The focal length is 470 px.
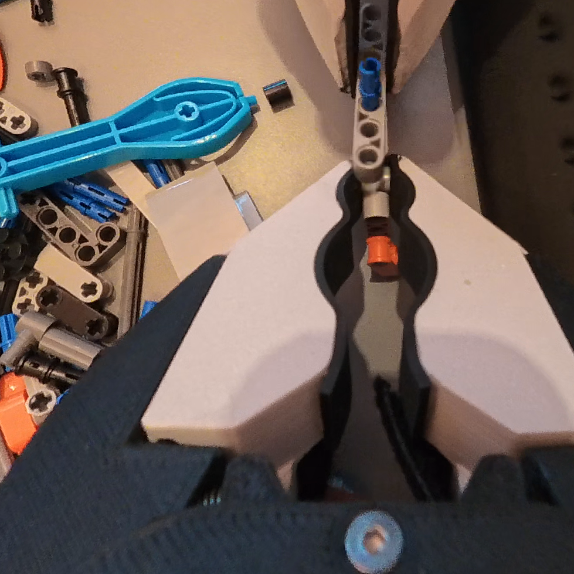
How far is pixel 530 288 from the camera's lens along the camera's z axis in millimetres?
80

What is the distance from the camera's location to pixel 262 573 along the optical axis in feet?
0.175

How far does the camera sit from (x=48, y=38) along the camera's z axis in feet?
0.541

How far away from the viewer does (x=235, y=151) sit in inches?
6.32

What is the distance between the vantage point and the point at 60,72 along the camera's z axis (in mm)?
158

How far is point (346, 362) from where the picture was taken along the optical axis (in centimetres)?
8.1

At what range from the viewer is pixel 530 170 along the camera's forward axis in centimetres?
13.5

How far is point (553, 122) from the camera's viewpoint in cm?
13.3

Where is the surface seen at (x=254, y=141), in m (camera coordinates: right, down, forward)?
(-0.010, -0.051, 0.160)

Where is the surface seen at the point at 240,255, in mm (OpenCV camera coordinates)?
(-8, -7, 99)

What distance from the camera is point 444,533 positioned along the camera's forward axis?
0.171 ft

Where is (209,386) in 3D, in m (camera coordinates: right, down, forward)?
(-0.010, 0.013, 0.076)
